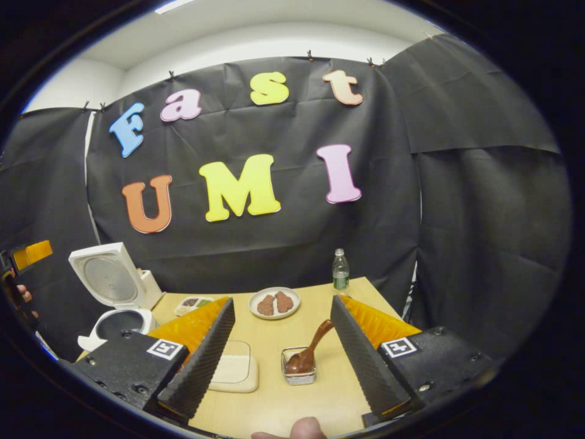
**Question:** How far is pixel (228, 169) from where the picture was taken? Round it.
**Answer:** Pixel (228, 169) sits about 85 centimeters away.

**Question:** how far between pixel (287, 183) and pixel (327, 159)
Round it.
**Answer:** Around 23 centimeters, point to point.

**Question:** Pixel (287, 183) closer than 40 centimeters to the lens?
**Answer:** no

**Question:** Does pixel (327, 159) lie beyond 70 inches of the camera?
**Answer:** no

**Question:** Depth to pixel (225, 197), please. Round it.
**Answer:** About 87 centimeters.

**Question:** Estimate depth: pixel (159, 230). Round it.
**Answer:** Approximately 82 centimeters.

